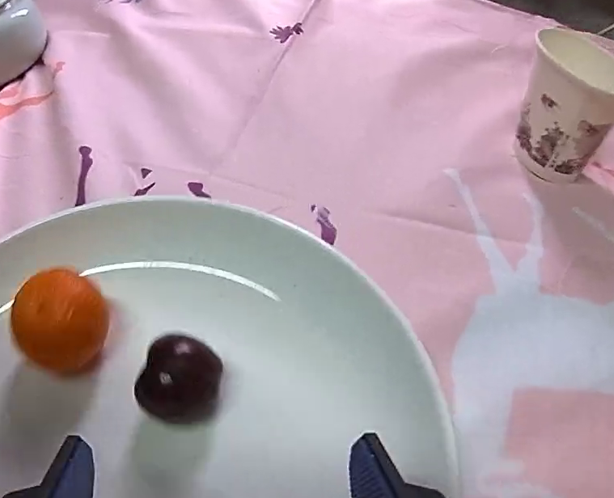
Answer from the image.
between point <560, 161> and point <490, 24> which is further from camera
1: point <490, 24>
2: point <560, 161>
1
what is distance of point <372, 316> to the camera
1: 0.31 m
2: 0.12 m
3: 0.20 m
4: 0.49 m
3
How far does point <239, 1> lie from the point of view of this shot?
1: 4.61 m
2: 0.46 m
3: 2.14 m
4: 0.99 m
2
Estimate the camera's range to point <467, 12>.
1: 0.45 m
2: 0.22 m
1
How far into the scene is point <397, 84>, counting from the camera?
1: 0.65 m
2: 0.36 m
3: 0.20 m
2
